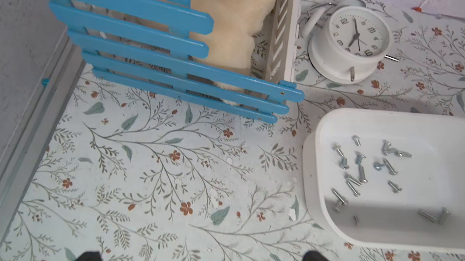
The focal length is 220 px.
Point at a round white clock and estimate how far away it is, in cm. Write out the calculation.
Location: (350, 44)
Opposite edges: (325, 22), (375, 67)
Size in pixels = sqrt((375 - 325)^2 + (67 - 22)^2) = 67 px
Physical size: about 10.1 cm
Depth = focal length * physical size / size in pixels = 220 * 10.1 / 67 = 33.2 cm
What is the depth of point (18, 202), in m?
0.31
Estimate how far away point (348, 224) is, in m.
0.32
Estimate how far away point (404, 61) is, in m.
0.39
